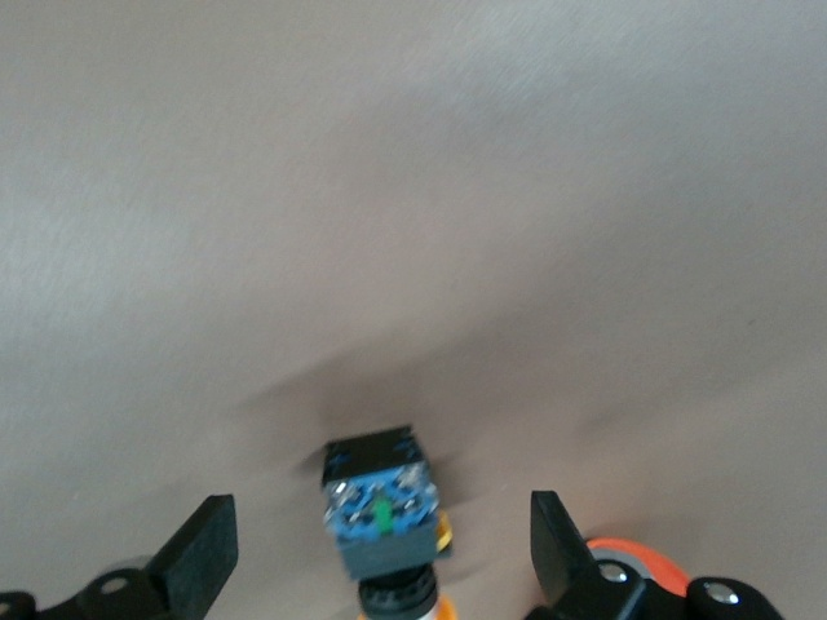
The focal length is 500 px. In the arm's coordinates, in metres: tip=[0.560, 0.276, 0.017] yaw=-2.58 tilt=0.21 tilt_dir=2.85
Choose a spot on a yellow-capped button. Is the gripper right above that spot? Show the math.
Yellow-capped button: pixel (384, 506)
Going straight down, the gripper lands at: (386, 504)
Gap right in the picture ≈ 0.000 m
Gap up in the picture ≈ 0.001 m
Picture right, in the arm's axes = (cos(yaw), sin(yaw)) = (cos(-2.58), sin(-2.58)) = (-0.846, -0.533)
Picture up, in the arm's axes = (-sin(yaw), cos(yaw)) = (0.533, -0.846)
Move = gap right * picture right + gap up * picture up = 0.000 * (-0.846, -0.533) + 0.001 * (0.533, -0.846) = (0.001, -0.001) m
New position = tip + move = (0.560, 0.276) + (0.001, -0.001) = (0.561, 0.275) m
Distance to move = sqrt(0.001^2 + (-0.001)^2) = 0.001 m
Lined up (within 0.02 m)? 0.001 < 0.02, so yes
